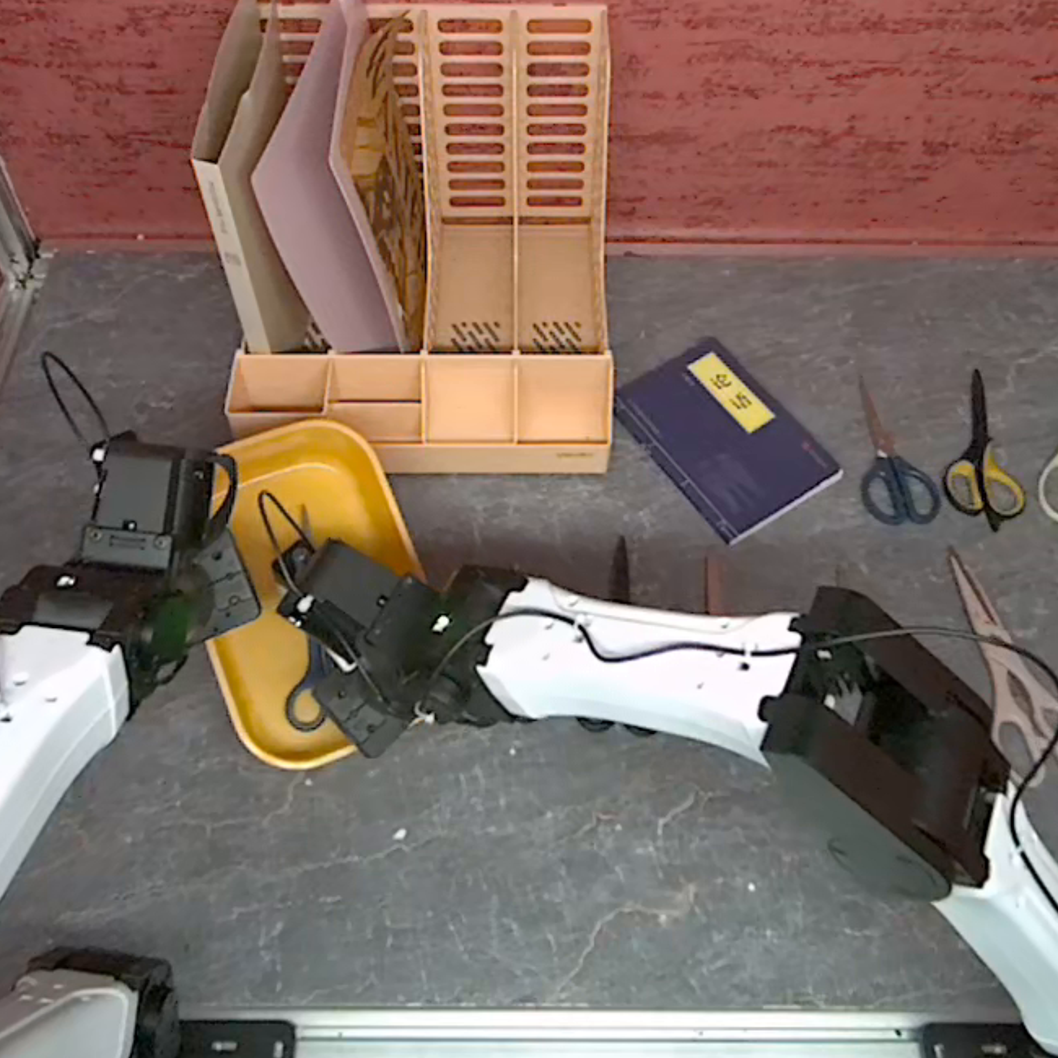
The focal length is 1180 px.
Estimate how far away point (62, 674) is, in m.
0.552
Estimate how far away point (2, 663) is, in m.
0.554
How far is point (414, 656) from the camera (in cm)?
66.3
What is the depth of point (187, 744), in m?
0.899
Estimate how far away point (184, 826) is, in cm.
86.4
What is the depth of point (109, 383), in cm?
112.5
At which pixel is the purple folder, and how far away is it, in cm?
(298, 183), 95.7 cm
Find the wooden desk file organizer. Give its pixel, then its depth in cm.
(507, 367), 102.2 cm
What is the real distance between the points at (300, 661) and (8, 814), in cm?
41.2
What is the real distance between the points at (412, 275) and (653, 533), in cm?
32.3
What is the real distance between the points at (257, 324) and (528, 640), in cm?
46.2
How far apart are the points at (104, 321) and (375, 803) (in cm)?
56.4
